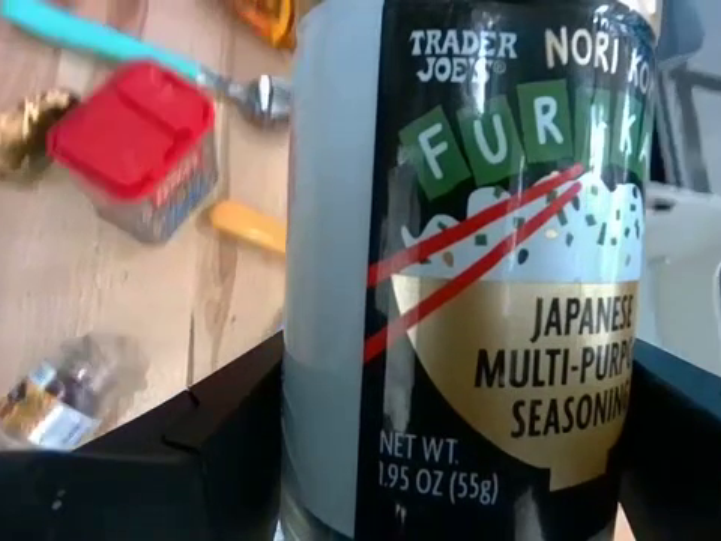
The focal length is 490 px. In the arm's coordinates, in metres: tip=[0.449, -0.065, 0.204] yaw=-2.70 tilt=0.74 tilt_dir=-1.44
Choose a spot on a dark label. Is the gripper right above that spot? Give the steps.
Dark label: at (473, 286)
Where the gripper would land: (451, 351)
Offset right in the picture: about -0.015 m (measured parallel to the ground, though from here the point appears right of the landing spot)
Offset up in the picture: about -0.001 m
Picture right, in the arm's axes = (cos(yaw), sin(yaw)) = (cos(-2.70), sin(-2.70)) = (-0.904, -0.427)
Picture up, in the arm's axes = (-sin(yaw), cos(yaw)) = (0.427, -0.904)
Move = offset right * picture right + offset up * picture up = -0.015 * (-0.904, -0.427) + (-0.001) * (0.427, -0.904) = (0.013, 0.007) m
Target = tip + move = (0.449, -0.065) + (0.013, 0.007) = (0.462, -0.058) m
Length of the move = sqrt(0.013^2 + 0.007^2) = 0.015 m
Lined up (within 0.02 m)? 0.015 < 0.02, so yes
